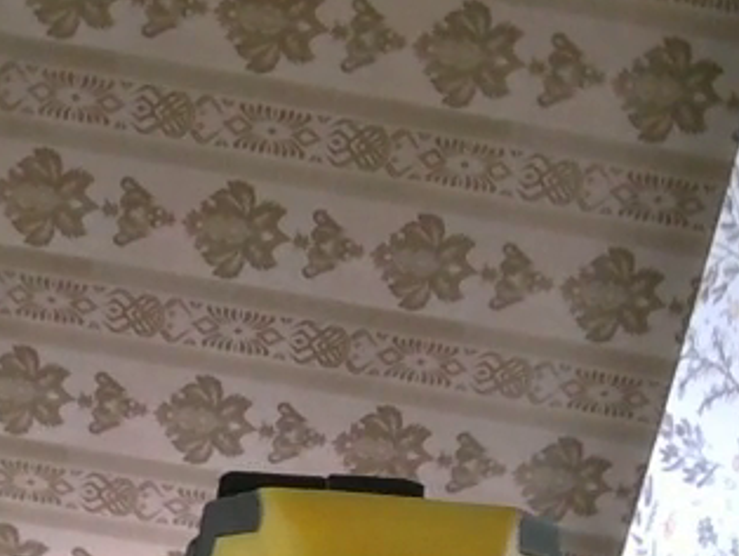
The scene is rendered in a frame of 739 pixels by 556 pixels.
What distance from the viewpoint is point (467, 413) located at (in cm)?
68.6

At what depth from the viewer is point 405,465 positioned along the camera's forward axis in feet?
2.25

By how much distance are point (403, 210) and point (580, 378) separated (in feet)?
0.59

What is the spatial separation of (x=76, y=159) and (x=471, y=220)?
0.915 ft

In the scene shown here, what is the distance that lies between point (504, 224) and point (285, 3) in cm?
21.3

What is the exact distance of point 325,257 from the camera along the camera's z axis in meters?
0.66

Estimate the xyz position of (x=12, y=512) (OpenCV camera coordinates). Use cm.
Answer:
(-27.0, 17.7, 65.6)

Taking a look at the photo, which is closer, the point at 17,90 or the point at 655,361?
the point at 17,90

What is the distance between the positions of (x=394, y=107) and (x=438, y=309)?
0.473ft

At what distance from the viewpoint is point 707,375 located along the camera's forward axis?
1.871 ft

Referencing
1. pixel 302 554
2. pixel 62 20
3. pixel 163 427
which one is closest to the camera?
pixel 302 554

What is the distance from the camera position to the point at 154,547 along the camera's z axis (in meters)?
0.67

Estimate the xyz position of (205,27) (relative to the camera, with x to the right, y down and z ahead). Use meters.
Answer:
(-0.111, -0.167, 0.629)

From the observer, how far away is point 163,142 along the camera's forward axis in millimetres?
635

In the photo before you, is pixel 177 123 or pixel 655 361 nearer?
pixel 177 123

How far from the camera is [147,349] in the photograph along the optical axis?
653mm

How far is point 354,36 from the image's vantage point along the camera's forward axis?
2.105 ft

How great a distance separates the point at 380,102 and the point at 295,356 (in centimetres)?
18.6

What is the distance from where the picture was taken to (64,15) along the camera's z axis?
0.62 metres

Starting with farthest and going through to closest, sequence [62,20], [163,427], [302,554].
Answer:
1. [163,427]
2. [62,20]
3. [302,554]

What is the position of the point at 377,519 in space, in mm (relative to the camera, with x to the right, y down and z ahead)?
(1, 25, 94)

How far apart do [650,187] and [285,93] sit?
26.1cm
